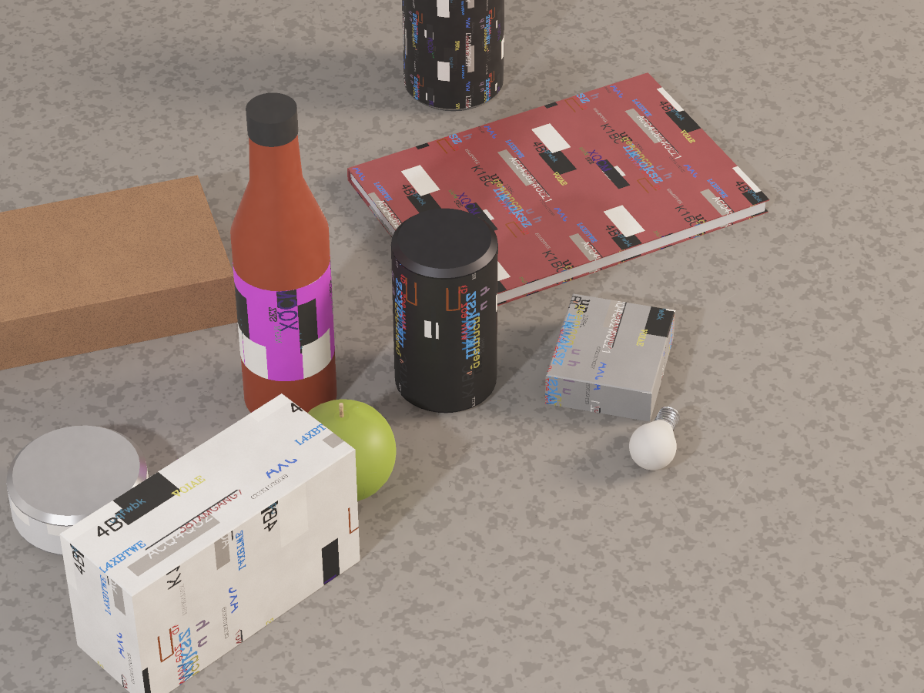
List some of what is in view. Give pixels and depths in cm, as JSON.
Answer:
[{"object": "book", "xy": [570, 183], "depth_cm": 176.7}, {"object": "bulb", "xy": [655, 440], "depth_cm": 155.6}]

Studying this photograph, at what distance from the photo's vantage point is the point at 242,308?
5.096 ft

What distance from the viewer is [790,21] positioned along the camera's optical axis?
1.930 metres

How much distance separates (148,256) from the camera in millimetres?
1663

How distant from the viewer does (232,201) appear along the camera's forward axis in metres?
1.772

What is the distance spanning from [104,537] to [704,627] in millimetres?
355

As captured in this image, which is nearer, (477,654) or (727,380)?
(477,654)

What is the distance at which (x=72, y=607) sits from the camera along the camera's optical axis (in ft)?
4.744

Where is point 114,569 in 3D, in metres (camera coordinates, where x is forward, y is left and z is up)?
(1.385, 0.191, -0.123)

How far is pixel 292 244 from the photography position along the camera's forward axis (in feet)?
4.949

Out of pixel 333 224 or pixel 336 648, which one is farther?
pixel 333 224

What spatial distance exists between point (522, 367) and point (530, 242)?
113 millimetres

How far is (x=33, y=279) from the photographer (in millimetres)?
1646

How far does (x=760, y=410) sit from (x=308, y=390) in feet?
0.951

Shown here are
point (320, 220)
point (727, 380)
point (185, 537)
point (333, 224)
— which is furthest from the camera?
point (333, 224)

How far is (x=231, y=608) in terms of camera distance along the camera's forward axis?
144.6cm

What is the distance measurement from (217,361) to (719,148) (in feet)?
1.321

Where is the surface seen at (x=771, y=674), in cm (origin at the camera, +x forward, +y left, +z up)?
(145.3, -17.8, -18.9)
